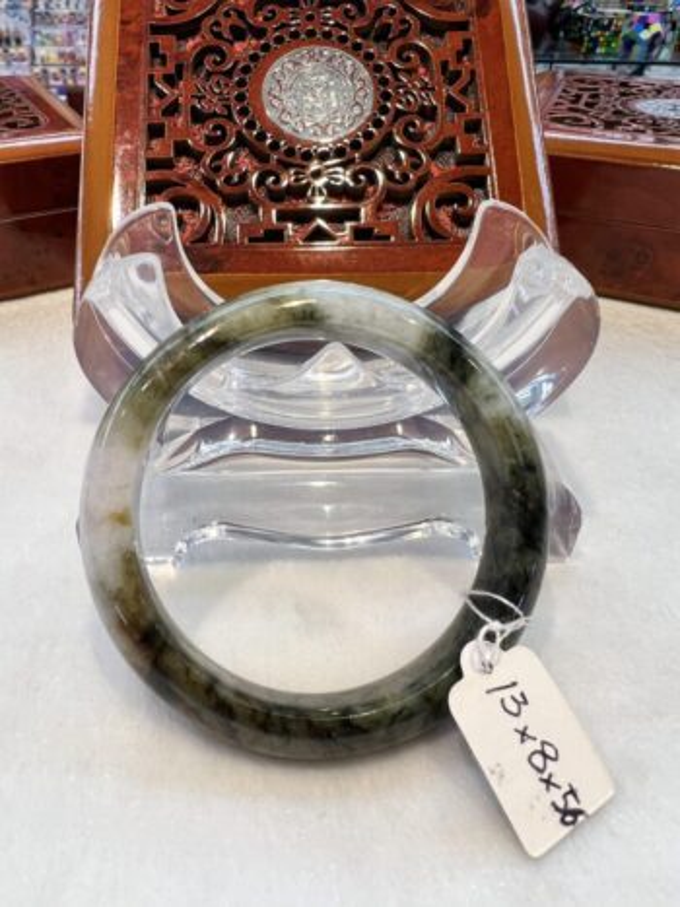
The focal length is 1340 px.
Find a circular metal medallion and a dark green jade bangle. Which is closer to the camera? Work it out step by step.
Circular metal medallion: pixel (317, 94), depth: about 29.8 cm
Dark green jade bangle: pixel (201, 672), depth: about 20.0 cm
Comparison: 20.0 < 29.8
Answer: dark green jade bangle
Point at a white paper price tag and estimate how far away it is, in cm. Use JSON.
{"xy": [529, 746], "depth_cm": 19.8}
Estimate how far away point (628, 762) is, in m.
0.212
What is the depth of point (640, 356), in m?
0.333
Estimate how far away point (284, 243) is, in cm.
28.6
